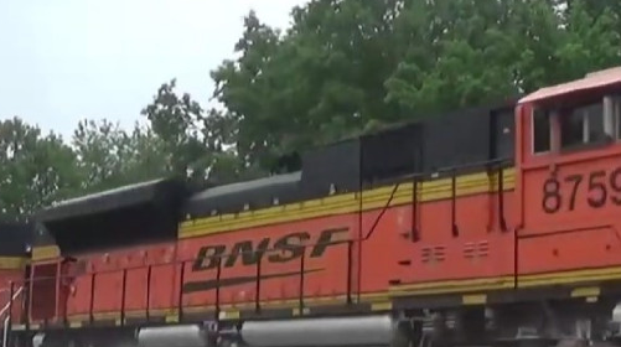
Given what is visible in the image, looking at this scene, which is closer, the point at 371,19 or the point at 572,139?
the point at 572,139

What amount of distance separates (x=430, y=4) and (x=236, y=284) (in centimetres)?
1974

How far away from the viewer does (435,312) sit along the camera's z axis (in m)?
15.1

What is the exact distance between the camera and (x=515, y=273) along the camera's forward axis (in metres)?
14.1

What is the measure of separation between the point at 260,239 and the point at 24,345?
7.12m

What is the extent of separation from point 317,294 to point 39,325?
299 inches

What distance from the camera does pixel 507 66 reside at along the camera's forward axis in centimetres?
2962

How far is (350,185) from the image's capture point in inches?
666

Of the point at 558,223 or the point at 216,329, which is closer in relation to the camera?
the point at 558,223

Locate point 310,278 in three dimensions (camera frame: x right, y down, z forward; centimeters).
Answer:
(0, 131, 1738)

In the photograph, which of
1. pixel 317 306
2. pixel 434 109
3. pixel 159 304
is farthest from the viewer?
pixel 434 109

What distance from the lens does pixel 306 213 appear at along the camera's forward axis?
1769cm

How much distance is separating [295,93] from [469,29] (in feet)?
15.8

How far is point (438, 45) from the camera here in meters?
35.4

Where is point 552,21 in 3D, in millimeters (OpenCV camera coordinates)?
(5371, -3381, 30543)

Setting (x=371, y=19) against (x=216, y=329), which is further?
(x=371, y=19)

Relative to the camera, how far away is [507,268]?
46.5ft

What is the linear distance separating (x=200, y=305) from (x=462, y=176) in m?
5.64

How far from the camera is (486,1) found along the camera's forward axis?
36.9m

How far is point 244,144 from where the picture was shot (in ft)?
121

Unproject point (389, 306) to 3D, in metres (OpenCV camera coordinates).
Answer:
(0.90, 1.51, 15.69)

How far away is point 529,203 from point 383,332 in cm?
265

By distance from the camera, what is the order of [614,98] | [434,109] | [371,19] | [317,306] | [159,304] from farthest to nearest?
1. [371,19]
2. [434,109]
3. [159,304]
4. [317,306]
5. [614,98]
